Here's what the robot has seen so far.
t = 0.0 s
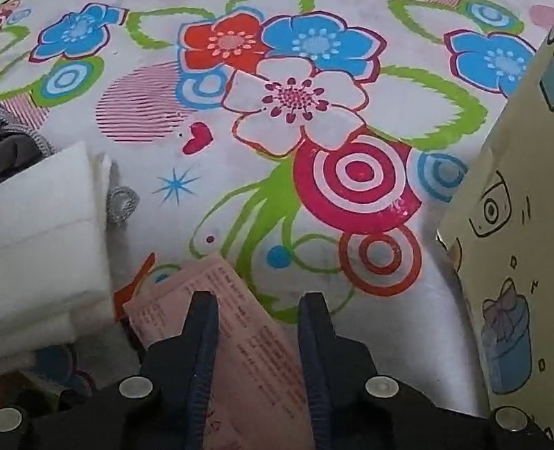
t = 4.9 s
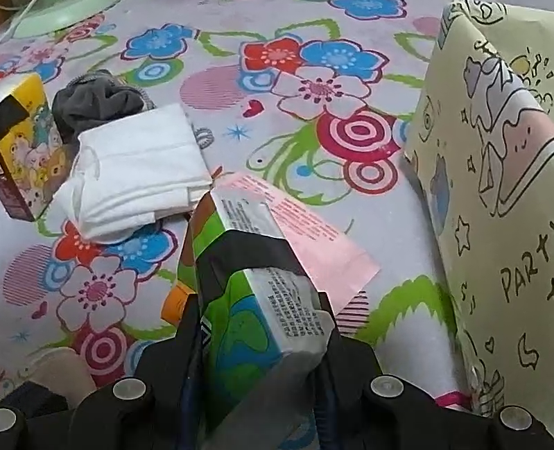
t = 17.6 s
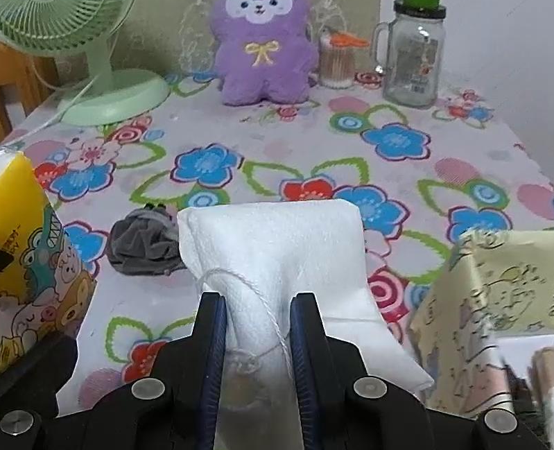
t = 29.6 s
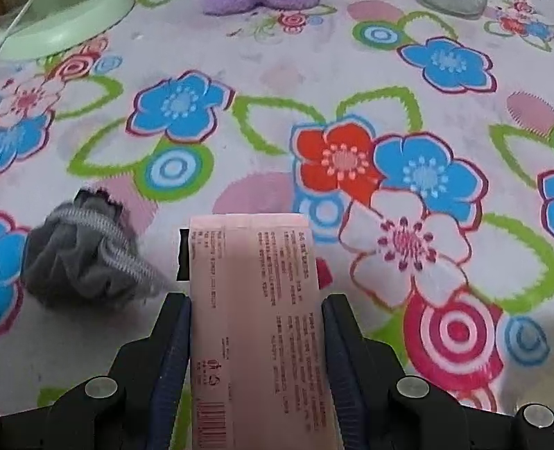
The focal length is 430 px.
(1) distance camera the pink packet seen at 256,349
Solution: Roughly 11.6 centimetres
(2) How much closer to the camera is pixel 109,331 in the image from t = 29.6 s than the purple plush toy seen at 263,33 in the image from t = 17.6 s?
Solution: 33.2 centimetres
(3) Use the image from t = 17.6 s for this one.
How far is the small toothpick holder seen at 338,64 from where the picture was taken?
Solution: Roughly 58.5 centimetres
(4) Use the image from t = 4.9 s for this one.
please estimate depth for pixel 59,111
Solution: Roughly 23.8 centimetres
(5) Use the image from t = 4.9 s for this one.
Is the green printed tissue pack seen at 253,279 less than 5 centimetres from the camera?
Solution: No
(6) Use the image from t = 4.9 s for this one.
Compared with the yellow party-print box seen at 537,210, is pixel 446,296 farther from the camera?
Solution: Yes
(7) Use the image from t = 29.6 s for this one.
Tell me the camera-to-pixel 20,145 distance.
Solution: Roughly 27.7 centimetres
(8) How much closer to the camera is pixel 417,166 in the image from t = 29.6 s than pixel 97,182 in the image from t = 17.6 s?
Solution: 18.1 centimetres
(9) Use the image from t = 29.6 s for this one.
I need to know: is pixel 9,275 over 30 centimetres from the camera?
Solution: No
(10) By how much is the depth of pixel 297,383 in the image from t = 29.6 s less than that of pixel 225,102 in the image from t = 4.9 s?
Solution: 17.5 centimetres
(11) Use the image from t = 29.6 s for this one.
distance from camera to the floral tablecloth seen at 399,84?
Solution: Roughly 30.0 centimetres
